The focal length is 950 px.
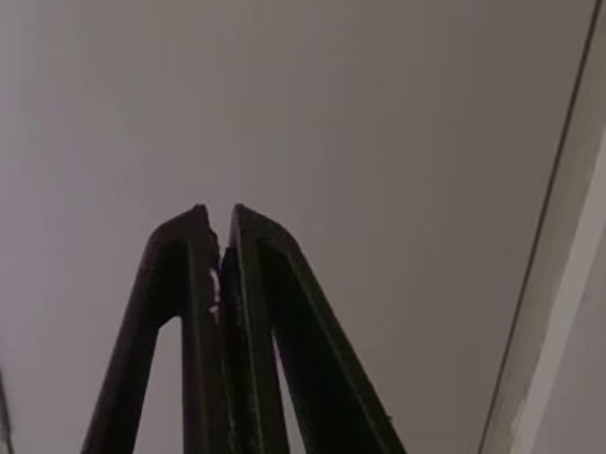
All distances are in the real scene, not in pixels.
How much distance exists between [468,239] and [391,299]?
0.297 feet

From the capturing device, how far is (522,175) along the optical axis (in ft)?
2.736

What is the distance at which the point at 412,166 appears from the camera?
2.691ft

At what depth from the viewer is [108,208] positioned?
814mm

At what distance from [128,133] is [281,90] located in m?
0.129

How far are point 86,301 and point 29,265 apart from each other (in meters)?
0.066

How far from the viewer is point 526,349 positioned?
0.948 meters

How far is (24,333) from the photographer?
0.888 metres

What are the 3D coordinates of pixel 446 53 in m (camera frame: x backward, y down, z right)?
(-0.763, -0.132, 0.106)

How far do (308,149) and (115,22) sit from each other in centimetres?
19.1

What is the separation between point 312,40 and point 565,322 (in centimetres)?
35.6

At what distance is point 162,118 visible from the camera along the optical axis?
0.769m

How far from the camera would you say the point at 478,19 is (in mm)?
749

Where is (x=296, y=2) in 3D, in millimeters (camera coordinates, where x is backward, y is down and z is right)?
(-725, -167, -8)

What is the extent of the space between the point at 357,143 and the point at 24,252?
1.016 feet

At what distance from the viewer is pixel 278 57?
749 millimetres

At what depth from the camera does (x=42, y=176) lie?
2.589ft

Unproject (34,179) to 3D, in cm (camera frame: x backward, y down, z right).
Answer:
(-79.0, -4.1, -23.0)
